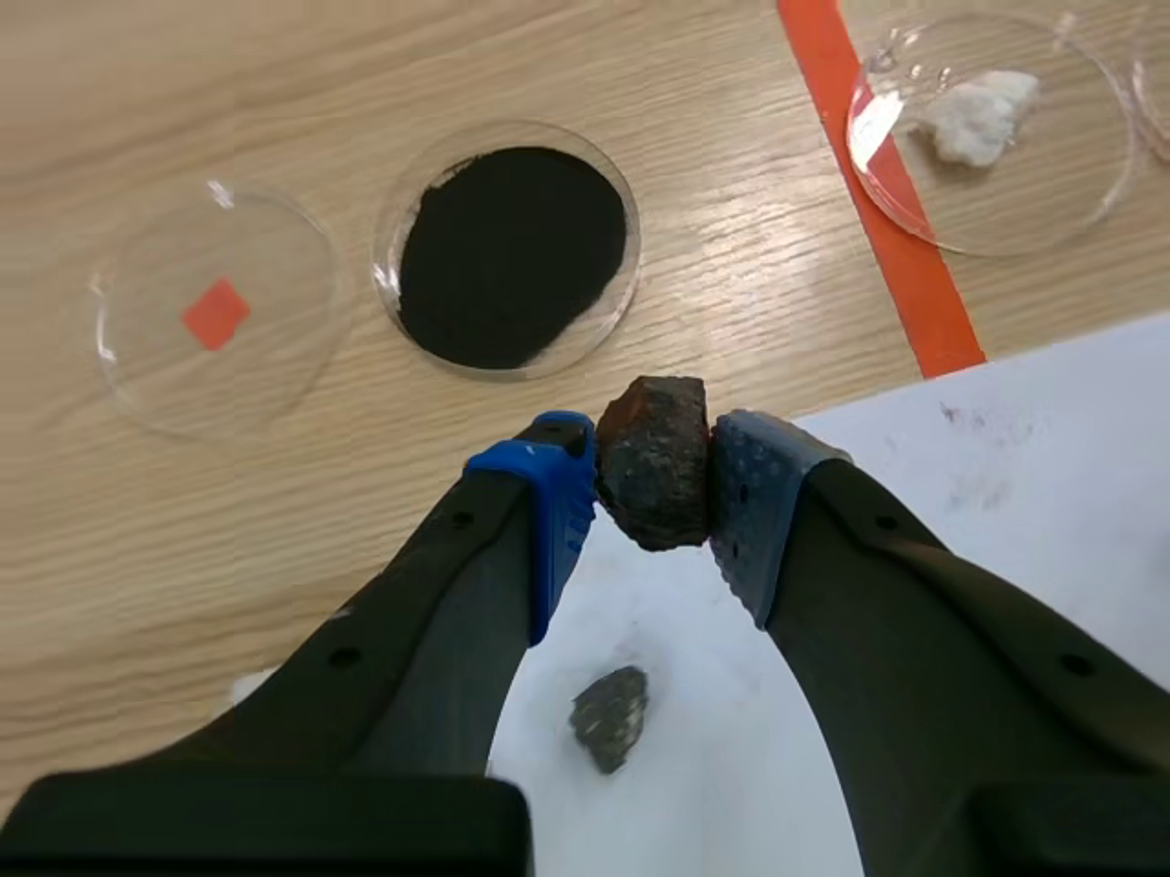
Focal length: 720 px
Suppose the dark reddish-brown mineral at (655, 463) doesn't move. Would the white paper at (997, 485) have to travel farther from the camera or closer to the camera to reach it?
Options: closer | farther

closer

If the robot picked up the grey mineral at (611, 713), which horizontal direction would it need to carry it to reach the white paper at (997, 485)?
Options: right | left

right

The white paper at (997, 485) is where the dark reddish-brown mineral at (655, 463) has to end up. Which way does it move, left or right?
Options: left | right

right

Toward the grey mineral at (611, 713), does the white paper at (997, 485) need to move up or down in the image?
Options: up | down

down

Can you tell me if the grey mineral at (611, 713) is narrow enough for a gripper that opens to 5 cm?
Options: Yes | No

Yes

